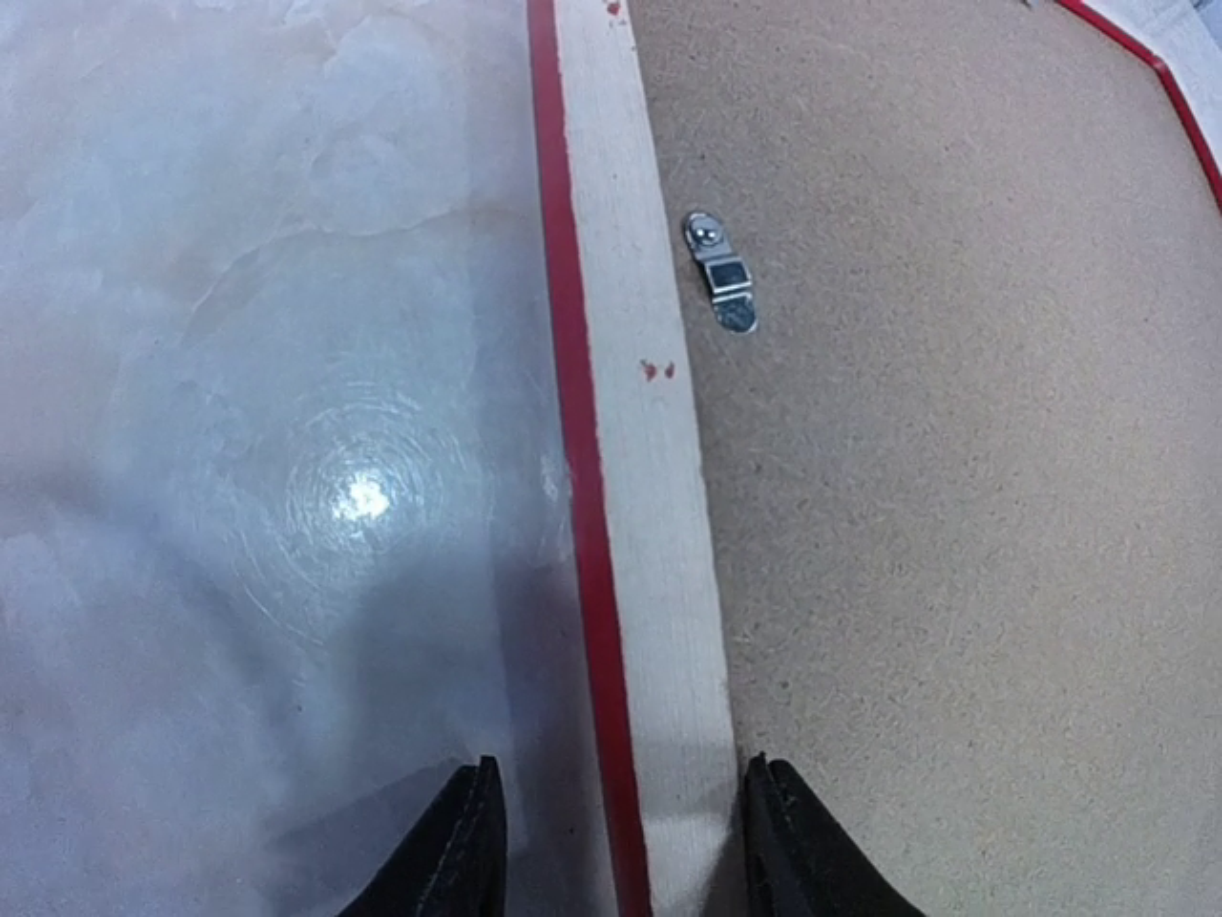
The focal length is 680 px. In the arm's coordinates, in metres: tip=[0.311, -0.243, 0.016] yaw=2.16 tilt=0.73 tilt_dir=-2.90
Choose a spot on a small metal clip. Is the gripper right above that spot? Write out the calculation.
Small metal clip: pixel (728, 276)
Spot straight below the gripper: (620, 793)
Error right in the image ≈ 0.021 m
Error up in the image ≈ 0.086 m
Image right, in the arm's axes = (cos(yaw), sin(yaw)) = (cos(2.16), sin(2.16)) = (-0.556, 0.831)
Image up, in the arm's axes = (-sin(yaw), cos(yaw)) = (-0.831, -0.556)
Move = error right × image right + error up × image up = 0.021 × (-0.556, 0.831) + 0.086 × (-0.831, -0.556) = (-0.083, -0.030) m
Target = tip + move = (0.311, -0.243) + (-0.083, -0.030) = (0.228, -0.273) m
Distance to move = √((-0.083)² + (-0.030)²) = 0.088 m
Lined up (within 0.02 m)? 0.088 ≥ 0.02, so no
